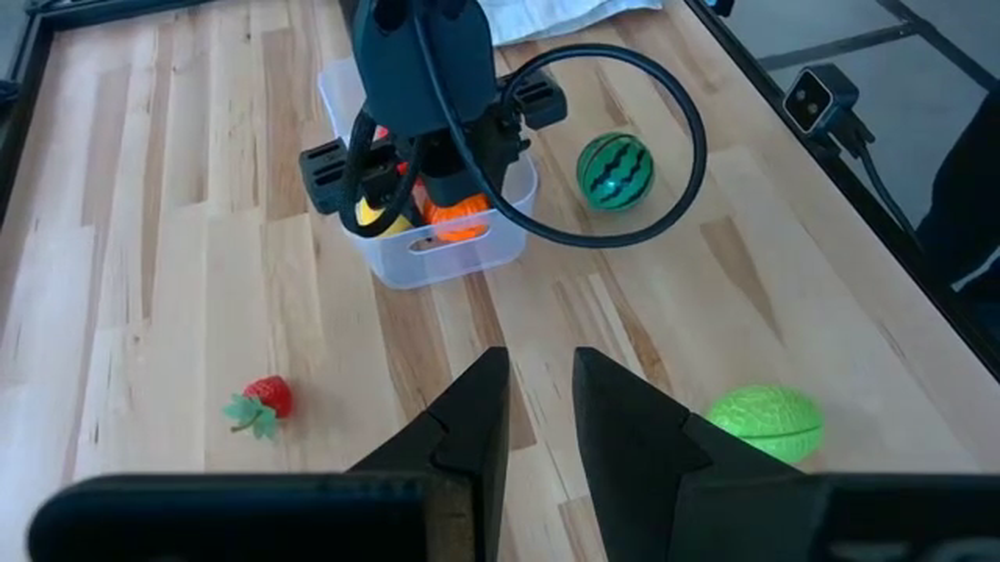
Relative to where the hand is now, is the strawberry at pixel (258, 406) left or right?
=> Left, as far as I can tell.
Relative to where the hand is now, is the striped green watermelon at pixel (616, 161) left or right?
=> Right, as far as I can tell.
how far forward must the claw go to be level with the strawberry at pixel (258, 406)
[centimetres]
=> Looks like 18.7 cm.
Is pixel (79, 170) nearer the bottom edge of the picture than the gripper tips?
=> No.
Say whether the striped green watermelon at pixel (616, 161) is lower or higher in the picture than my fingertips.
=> In the picture, the striped green watermelon at pixel (616, 161) appears higher than the fingertips.
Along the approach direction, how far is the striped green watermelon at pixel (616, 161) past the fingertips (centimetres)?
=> Around 30.8 cm forward.
